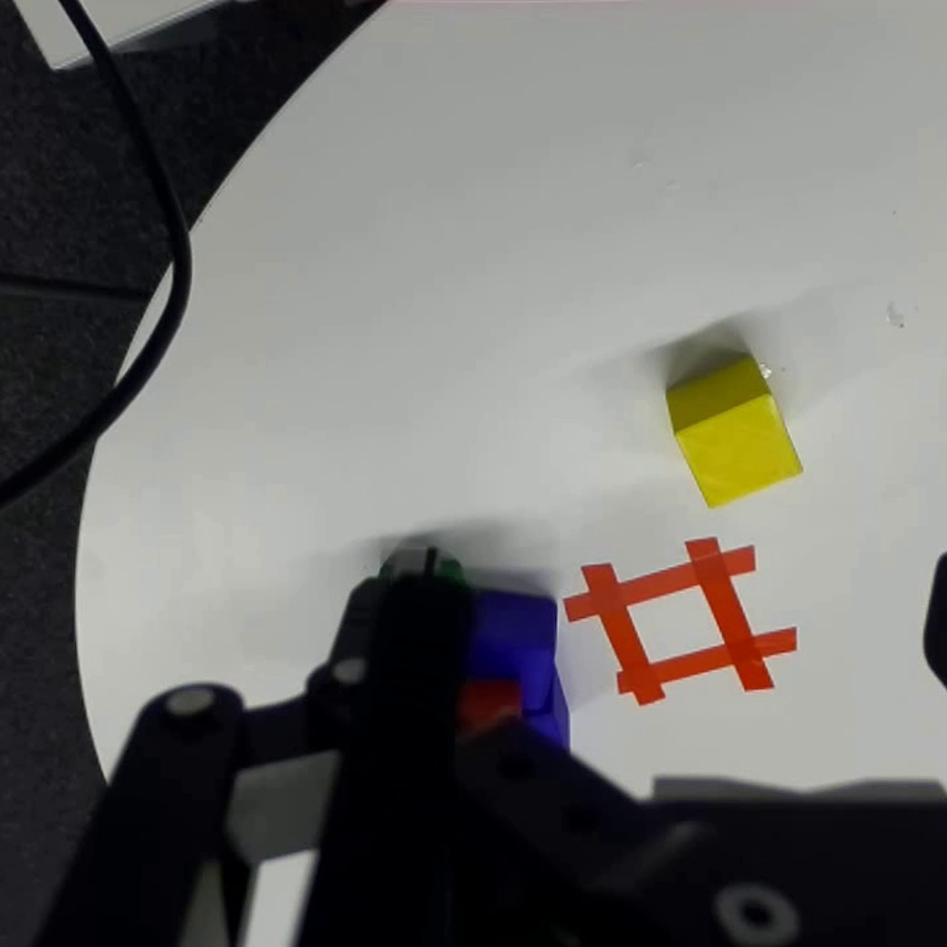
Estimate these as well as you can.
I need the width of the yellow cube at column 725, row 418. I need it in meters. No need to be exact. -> Approx. 0.05 meters.
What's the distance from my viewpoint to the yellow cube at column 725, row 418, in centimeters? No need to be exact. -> Approx. 43 centimeters.
